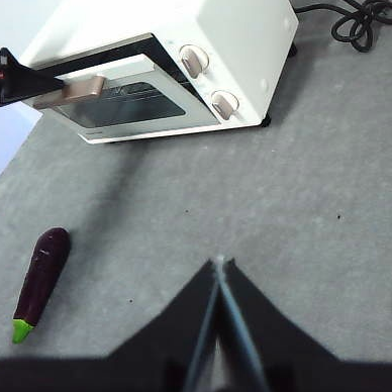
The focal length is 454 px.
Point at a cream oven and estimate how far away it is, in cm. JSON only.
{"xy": [186, 12], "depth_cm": 49.3}
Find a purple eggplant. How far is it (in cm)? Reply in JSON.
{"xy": [42, 280], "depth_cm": 64.5}
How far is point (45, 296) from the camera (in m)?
0.645
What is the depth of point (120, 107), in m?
0.683
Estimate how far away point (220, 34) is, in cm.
52.2
